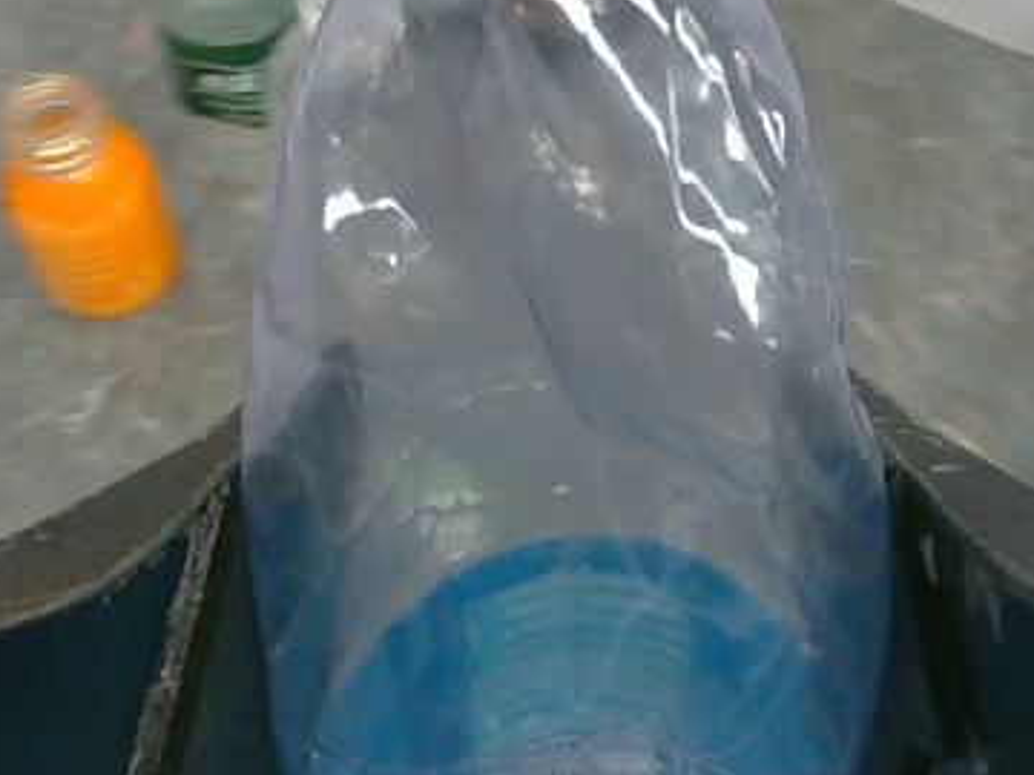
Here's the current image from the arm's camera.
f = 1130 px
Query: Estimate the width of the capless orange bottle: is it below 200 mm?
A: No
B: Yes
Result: B
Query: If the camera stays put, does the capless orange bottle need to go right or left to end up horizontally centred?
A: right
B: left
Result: A
